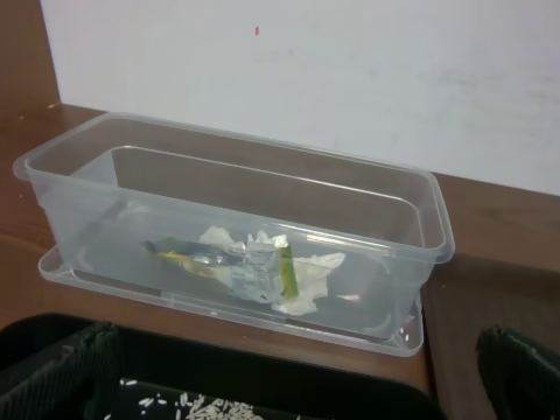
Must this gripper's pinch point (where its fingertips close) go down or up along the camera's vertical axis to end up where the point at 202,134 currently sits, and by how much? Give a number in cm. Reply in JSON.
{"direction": "up", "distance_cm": 10.6}

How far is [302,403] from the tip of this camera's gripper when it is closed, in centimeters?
17.2

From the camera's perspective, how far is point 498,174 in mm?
570

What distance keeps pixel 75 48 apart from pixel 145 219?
502mm

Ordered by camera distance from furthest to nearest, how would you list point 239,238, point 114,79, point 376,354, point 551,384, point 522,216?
point 114,79 > point 522,216 > point 376,354 > point 239,238 > point 551,384

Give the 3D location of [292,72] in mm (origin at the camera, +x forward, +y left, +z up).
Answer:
(569, -19, 206)

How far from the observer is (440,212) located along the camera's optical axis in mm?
279

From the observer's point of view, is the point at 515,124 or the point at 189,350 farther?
the point at 515,124

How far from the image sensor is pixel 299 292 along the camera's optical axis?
29.2 centimetres

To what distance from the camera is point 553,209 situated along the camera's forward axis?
521mm

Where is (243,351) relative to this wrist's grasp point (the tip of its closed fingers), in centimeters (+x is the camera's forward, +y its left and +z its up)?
(13.9, 2.7, -5.3)

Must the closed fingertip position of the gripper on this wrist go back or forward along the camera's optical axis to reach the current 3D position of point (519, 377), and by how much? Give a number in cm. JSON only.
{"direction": "back", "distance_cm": 1.8}

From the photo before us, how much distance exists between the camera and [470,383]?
27.0 cm

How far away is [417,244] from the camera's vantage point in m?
0.311

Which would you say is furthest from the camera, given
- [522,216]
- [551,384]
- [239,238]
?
[522,216]

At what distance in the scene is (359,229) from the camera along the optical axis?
0.381m

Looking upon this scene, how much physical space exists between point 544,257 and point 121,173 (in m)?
0.479

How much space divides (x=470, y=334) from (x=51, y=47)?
73.1 centimetres

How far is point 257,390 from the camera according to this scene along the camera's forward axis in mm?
243

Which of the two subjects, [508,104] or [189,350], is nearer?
[189,350]

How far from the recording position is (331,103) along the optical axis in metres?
0.577

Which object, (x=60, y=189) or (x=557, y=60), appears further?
(x=557, y=60)

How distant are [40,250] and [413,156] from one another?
1.654 feet

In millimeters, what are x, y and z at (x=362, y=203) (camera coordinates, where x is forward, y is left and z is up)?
(366, -80, 6)

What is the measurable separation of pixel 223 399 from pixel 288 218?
18.7 cm

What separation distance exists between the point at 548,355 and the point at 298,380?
186 mm

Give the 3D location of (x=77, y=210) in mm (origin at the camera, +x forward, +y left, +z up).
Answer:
(290, 151, 0)
